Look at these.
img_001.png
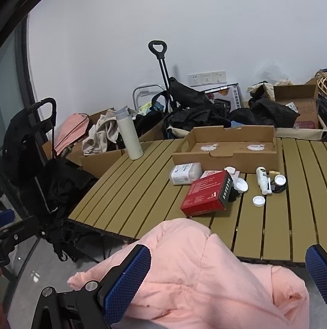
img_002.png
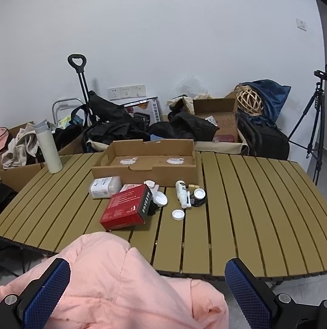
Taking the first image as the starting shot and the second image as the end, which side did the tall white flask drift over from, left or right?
right
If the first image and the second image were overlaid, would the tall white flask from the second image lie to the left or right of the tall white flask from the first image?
left
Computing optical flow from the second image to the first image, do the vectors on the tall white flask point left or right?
right
